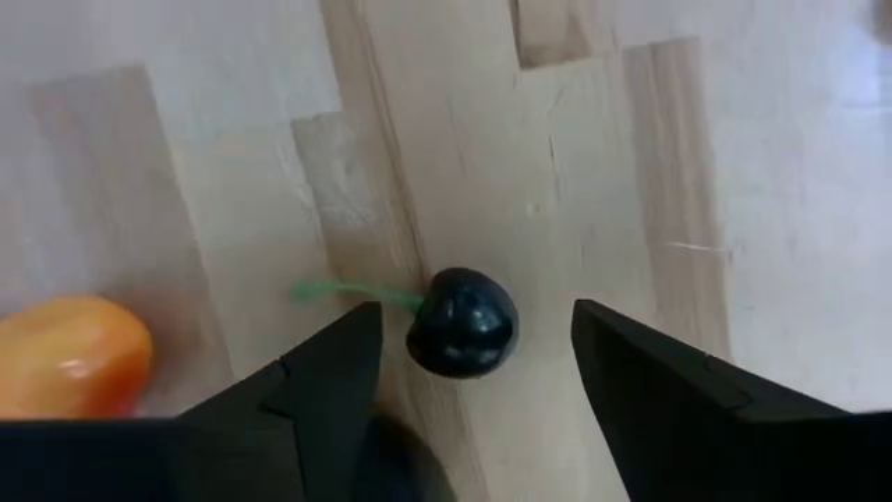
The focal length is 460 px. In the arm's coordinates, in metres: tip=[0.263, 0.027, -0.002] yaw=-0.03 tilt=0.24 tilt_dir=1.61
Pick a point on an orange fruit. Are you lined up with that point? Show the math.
Orange fruit: pixel (70, 354)
Where the gripper would land: (487, 326)
Gap right in the image: about -0.087 m
Gap up in the image: about -0.002 m
Image right, in the arm's axes = (cos(yaw), sin(yaw)) = (cos(-0.03), sin(-0.03)) = (1.000, -0.030)
Image up, in the arm's axes = (-sin(yaw), cos(yaw)) = (0.030, 1.000)
Move = gap right * image right + gap up * image up = -0.087 * (1.000, -0.030) + (-0.002) * (0.030, 1.000) = (-0.087, 0.001) m
Goal = tip + move = (0.263, 0.027) + (-0.087, 0.001) = (0.176, 0.028) m
Distance to move = sqrt((-0.087)^2 + 0.001^2) = 0.087 m
Lined up (within 0.02 m)? 0.087 >= 0.02, so no
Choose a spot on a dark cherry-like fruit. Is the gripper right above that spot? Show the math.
Dark cherry-like fruit: pixel (463, 324)
Where the gripper would land: (487, 326)
Gap right in the image: about -0.006 m
Gap up in the image: about 0.003 m
Image right, in the arm's axes = (cos(yaw), sin(yaw)) = (cos(-0.03), sin(-0.03)) = (1.000, -0.030)
Image up, in the arm's axes = (-sin(yaw), cos(yaw)) = (0.030, 1.000)
Move = gap right * image right + gap up * image up = -0.006 * (1.000, -0.030) + 0.003 * (0.030, 1.000) = (-0.006, 0.003) m
Goal = tip + move = (0.263, 0.027) + (-0.006, 0.003) = (0.257, 0.030) m
Distance to move = sqrt((-0.006)^2 + 0.003^2) = 0.007 m
Lined up (within 0.02 m)? 0.007 < 0.02, so yes
